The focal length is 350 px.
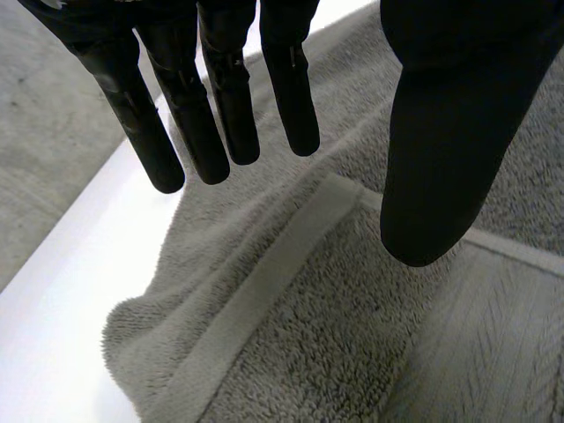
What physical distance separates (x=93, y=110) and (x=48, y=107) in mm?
70

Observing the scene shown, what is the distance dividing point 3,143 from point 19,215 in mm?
110

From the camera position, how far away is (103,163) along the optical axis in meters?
0.621

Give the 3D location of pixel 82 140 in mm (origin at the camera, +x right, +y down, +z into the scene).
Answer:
(-348, -128, 596)

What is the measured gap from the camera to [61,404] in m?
0.313

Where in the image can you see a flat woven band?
(265, 282)

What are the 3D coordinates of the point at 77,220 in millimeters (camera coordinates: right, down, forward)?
(-319, 10, 532)

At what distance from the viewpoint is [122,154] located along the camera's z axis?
610 millimetres

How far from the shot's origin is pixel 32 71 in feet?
1.777

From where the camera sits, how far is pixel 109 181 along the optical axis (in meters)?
0.563

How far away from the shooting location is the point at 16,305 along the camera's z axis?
45.7cm

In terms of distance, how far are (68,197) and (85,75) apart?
21.7 centimetres

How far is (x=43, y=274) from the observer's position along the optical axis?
478mm

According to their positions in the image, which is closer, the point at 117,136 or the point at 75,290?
the point at 75,290

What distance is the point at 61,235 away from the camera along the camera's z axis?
525 mm

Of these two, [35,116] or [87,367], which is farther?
[35,116]

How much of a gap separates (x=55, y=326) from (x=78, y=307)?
3.3 cm

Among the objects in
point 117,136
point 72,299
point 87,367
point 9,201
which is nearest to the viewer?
point 87,367
